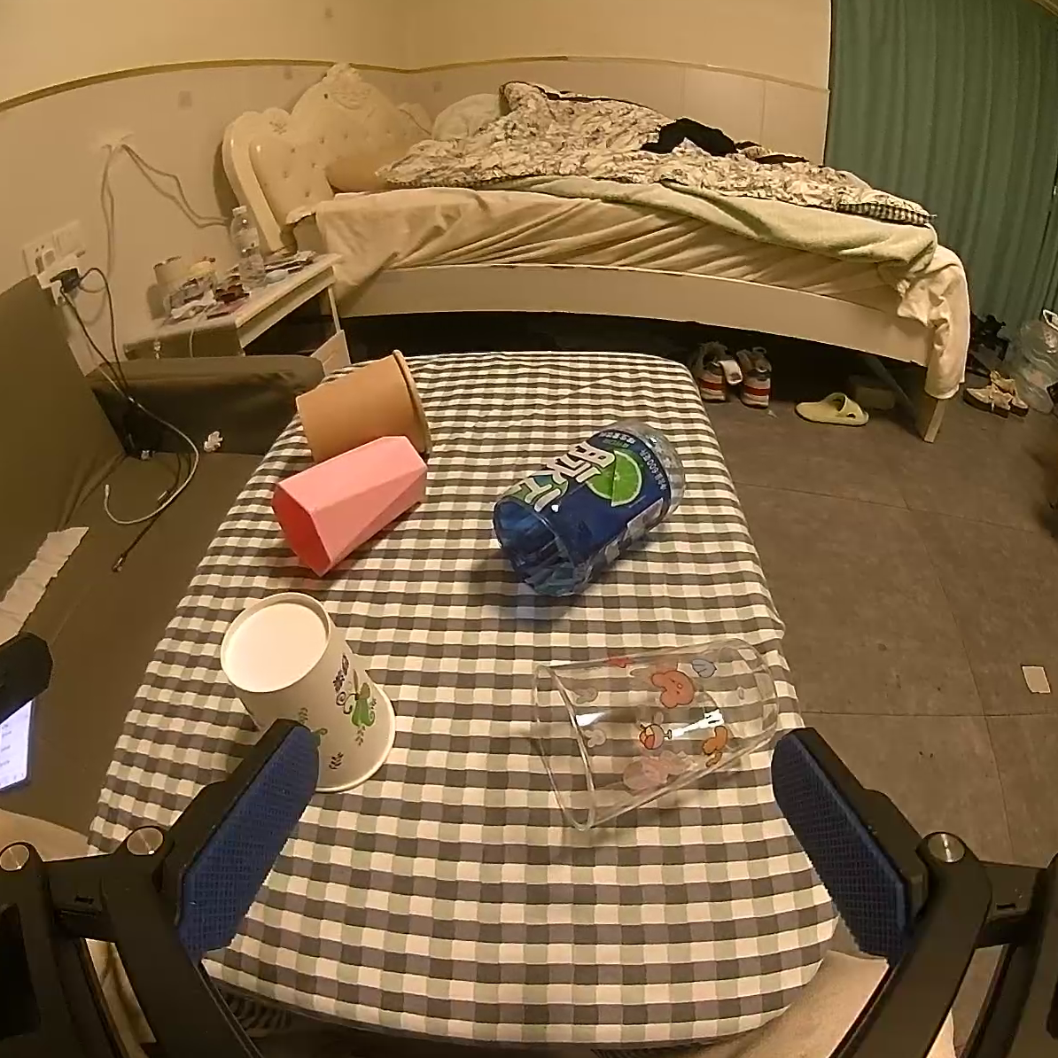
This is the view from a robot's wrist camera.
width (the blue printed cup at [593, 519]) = 6.5 centimeters
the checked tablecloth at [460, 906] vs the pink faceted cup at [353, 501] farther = the pink faceted cup
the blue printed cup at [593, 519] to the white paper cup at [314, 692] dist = 16.8 centimeters
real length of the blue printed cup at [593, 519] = 12.3 centimeters
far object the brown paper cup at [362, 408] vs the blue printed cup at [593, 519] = the brown paper cup
